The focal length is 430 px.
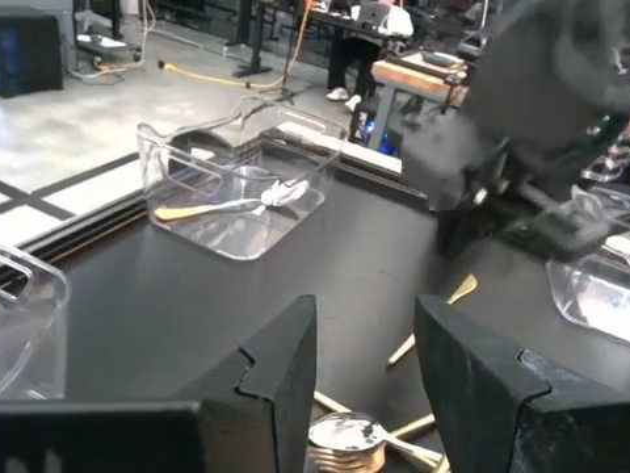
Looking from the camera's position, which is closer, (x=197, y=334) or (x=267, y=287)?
(x=197, y=334)

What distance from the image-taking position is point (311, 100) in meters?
4.108

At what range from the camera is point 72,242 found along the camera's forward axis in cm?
42.6

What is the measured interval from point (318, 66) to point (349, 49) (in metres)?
1.135

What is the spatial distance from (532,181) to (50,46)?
3.568 meters

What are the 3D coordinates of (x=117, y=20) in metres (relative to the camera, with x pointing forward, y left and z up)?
(4.299, 1.972, 2.158)

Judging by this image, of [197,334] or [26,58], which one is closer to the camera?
[197,334]

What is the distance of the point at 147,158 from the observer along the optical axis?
1.506 ft

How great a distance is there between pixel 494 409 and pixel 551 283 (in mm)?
566

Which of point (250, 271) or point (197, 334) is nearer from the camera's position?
point (197, 334)

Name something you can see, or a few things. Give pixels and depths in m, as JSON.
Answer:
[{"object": "spoon bowl", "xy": [344, 440], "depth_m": 0.294}]

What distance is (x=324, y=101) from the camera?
13.638 ft

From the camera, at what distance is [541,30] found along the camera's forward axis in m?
0.204

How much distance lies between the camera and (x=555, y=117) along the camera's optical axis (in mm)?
223

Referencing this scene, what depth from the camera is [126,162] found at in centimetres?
241.2

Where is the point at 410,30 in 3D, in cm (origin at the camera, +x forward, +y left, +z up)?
(370.0, -83.6, 179.9)

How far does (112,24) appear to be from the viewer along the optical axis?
4.252 meters
